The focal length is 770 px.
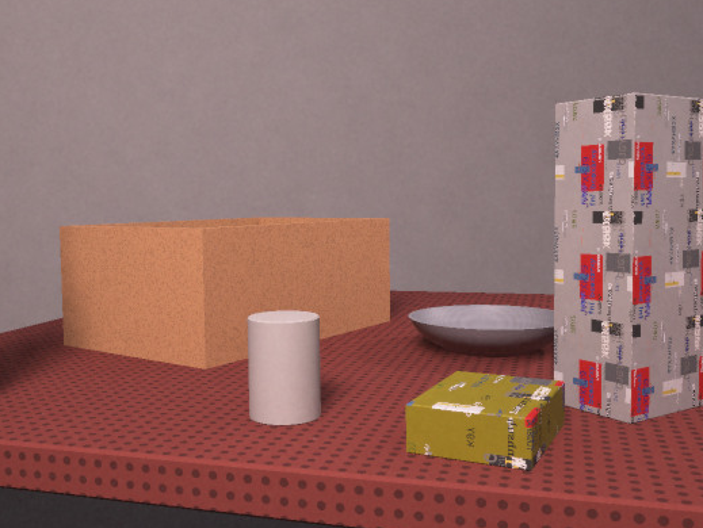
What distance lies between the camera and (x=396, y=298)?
3.619ft

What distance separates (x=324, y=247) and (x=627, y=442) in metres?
0.401

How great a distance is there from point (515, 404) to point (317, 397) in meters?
0.133

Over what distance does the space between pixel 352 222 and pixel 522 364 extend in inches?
10.05

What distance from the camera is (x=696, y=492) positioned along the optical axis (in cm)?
38.4

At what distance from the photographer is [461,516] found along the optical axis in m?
0.395

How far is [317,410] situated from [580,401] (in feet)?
0.579

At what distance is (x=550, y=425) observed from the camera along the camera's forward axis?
45.4cm

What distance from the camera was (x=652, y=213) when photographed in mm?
493

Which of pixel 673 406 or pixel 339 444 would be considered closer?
pixel 339 444

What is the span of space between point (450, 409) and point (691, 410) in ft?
0.650

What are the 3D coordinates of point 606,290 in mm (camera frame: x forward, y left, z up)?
(503, -163, -17)

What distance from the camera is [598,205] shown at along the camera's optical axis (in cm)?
50.4

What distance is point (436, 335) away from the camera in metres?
0.688

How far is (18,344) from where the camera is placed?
0.776 meters

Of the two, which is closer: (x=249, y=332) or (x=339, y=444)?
(x=339, y=444)

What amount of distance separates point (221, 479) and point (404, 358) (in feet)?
0.978

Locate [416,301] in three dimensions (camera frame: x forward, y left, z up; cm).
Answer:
(107.3, -9.0, -5.1)

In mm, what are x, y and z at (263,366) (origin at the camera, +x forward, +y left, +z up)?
(493, 56, -65)

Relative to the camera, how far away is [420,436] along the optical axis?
0.437 metres
